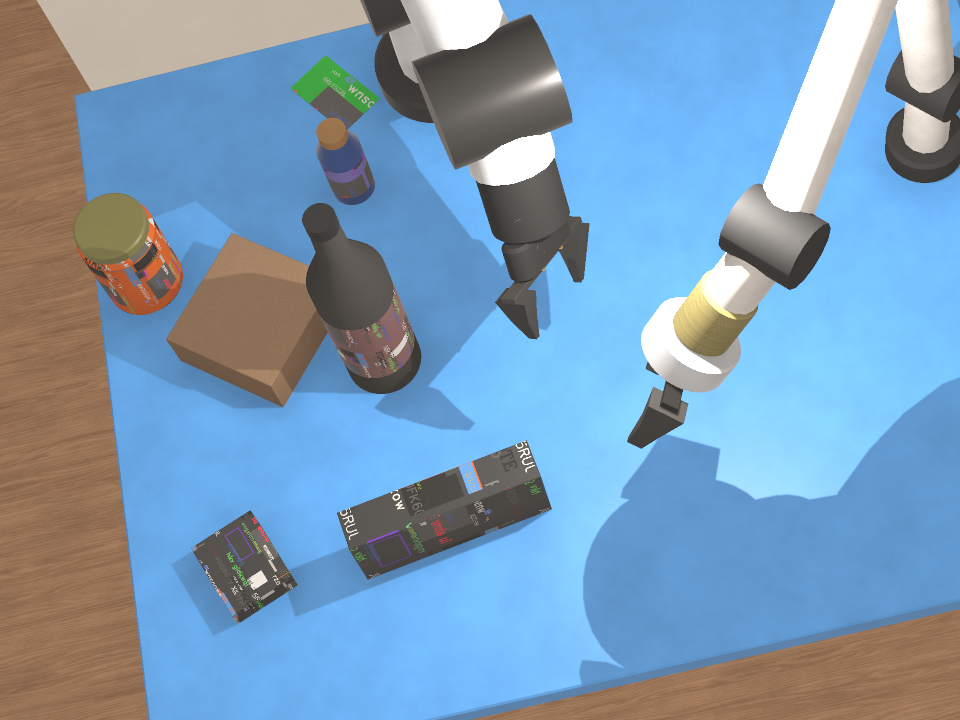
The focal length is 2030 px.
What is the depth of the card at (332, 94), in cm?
224.6
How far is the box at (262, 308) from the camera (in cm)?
203.0
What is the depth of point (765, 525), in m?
1.915
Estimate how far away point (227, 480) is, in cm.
201.6
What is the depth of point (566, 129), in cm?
212.4
